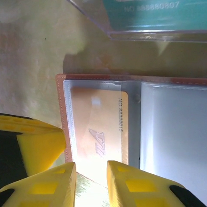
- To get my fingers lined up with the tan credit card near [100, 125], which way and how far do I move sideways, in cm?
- Right: 0.8 cm
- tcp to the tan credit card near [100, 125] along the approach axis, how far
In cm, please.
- 4.4 cm
